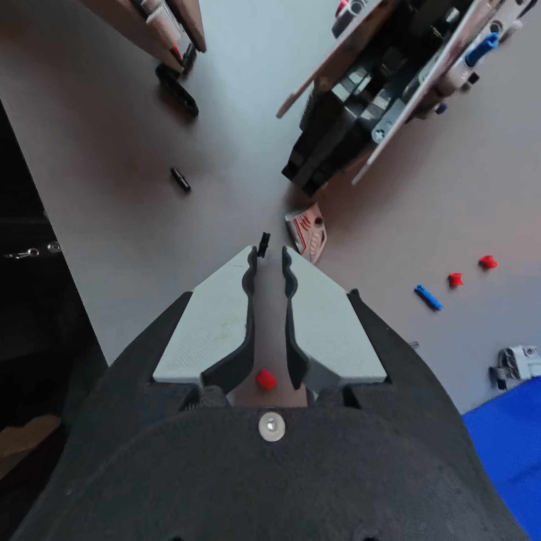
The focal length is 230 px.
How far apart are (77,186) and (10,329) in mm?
137

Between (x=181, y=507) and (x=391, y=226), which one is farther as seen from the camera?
(x=391, y=226)

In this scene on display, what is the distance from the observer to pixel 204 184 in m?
0.16

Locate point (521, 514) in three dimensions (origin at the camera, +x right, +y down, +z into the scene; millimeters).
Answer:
(132, 129, 120)

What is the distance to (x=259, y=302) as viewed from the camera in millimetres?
166

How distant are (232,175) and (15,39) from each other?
15.4cm

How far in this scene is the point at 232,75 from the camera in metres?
0.15

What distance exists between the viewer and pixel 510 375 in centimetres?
17.2

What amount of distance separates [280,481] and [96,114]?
21.0 cm

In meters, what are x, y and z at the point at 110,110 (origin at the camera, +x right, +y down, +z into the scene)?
(-0.105, -0.104, 0.148)

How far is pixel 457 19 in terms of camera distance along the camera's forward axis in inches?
3.39

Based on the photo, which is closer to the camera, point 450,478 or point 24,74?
point 450,478

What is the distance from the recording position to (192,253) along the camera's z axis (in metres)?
0.16

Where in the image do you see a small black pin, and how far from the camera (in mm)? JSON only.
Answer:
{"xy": [263, 247], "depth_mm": 153}

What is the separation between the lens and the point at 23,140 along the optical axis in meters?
0.15

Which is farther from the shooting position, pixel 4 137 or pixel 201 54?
pixel 4 137

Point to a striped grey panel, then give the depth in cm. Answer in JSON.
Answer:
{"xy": [308, 234], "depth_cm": 15.1}

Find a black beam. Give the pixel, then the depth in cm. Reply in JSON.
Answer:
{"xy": [175, 88], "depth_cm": 14.3}

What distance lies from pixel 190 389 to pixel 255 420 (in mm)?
21

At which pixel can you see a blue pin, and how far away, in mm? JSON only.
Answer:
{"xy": [428, 297], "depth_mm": 166}

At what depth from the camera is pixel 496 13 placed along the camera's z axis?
87 millimetres
